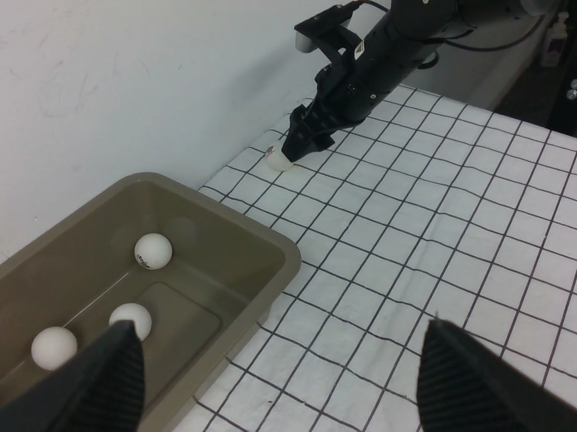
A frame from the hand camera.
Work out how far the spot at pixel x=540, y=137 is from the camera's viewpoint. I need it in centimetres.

approx. 77.4 cm

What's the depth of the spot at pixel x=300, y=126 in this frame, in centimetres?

approx. 60.0 cm

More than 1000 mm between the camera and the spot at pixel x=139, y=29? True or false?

false

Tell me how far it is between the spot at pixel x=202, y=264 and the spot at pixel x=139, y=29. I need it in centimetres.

approx. 24.9 cm

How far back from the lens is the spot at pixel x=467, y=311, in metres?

approx. 0.563 m

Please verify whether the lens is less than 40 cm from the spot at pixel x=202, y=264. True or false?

false

